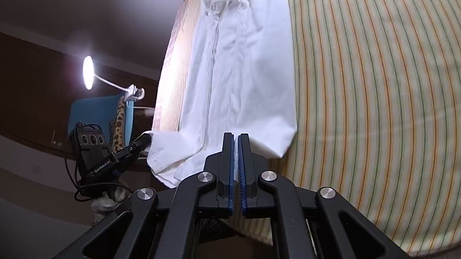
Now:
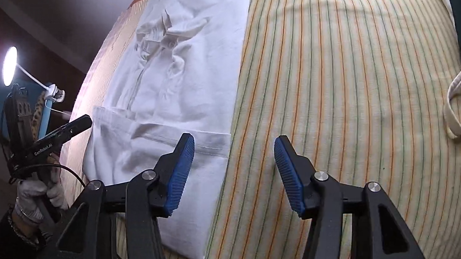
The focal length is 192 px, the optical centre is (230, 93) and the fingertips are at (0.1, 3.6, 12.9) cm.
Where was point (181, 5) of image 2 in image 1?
out of view
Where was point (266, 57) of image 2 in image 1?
out of view
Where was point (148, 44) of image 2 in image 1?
[216, 4]
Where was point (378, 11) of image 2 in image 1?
out of view
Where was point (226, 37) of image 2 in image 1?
out of view
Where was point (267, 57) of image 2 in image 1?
out of view
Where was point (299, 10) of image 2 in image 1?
out of view
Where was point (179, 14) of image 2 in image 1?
out of view
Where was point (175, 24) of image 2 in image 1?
out of view
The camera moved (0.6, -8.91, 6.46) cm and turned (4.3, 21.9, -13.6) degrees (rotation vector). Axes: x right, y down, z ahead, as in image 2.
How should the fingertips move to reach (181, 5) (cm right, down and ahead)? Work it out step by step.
Match in image 1: out of view, so can't triangulate
Depth ≈ 28.1 cm
Right of the camera ≈ -8.0 cm
Down from the camera ≈ -14.3 cm
Offset = (right, down, depth) − fingertips = (-8.0, -14.3, 28.1) − (0.1, 3.6, 12.9) = (-8.1, -17.9, 15.2) cm
Would the fingertips close on that exact spot? no
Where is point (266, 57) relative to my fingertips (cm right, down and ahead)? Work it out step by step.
Match in image 1: out of view, so can't triangulate
Depth ≈ 16.8 cm
Right of the camera ≈ 3.3 cm
Down from the camera ≈ -3.3 cm
Offset = (right, down, depth) − fingertips = (3.3, -3.3, 16.8) − (0.1, 3.6, 12.9) = (3.2, -6.9, 3.9) cm
Would the fingertips close on that exact spot? no
